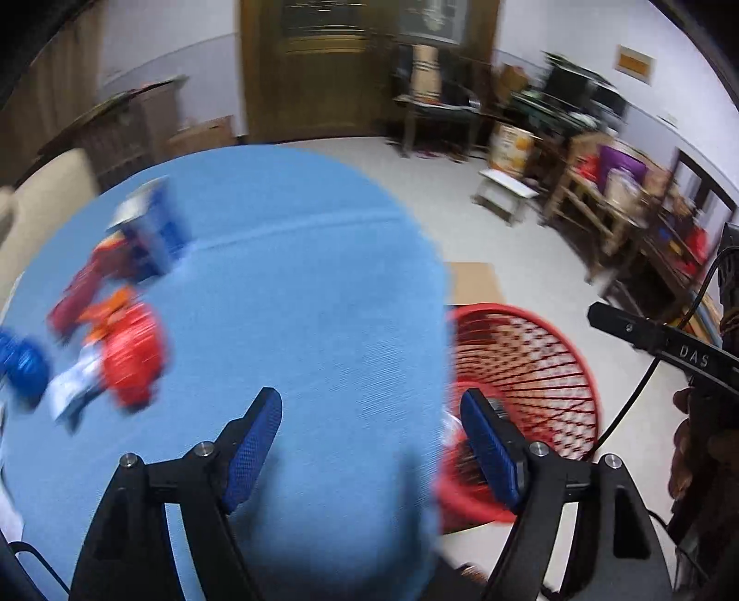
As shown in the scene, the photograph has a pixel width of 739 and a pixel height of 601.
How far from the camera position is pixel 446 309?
24.5cm

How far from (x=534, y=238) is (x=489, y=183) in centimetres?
41.4

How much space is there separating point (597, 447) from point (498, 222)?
1.52 metres

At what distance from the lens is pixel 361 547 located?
0.419 feet

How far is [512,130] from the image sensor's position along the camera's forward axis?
1.59m

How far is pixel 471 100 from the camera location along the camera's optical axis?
1627 mm

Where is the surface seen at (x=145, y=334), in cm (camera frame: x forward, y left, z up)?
(16.8, 17.0, -1.2)

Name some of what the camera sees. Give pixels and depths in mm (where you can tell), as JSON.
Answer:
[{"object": "blue carton", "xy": [153, 236], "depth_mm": 212}, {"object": "bright red wrapper", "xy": [132, 361], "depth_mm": 154}, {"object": "round counter", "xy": [296, 287], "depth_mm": 246}, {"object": "blue wrapper", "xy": [21, 365]}, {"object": "dark red wrapper", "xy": [79, 291]}]

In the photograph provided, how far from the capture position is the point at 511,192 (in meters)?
1.33

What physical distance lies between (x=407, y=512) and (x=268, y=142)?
8.946 ft

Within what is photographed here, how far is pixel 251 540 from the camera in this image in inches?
4.86

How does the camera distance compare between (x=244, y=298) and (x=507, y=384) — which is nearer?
(x=244, y=298)

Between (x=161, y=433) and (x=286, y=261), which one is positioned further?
(x=286, y=261)

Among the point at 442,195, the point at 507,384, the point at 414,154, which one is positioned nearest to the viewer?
the point at 507,384

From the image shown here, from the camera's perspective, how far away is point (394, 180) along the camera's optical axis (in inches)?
65.98

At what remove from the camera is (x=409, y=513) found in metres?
0.14

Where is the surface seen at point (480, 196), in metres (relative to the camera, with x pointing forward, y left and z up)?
(1.540, -0.689, 0.744)

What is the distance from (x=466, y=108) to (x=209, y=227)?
2.18 meters
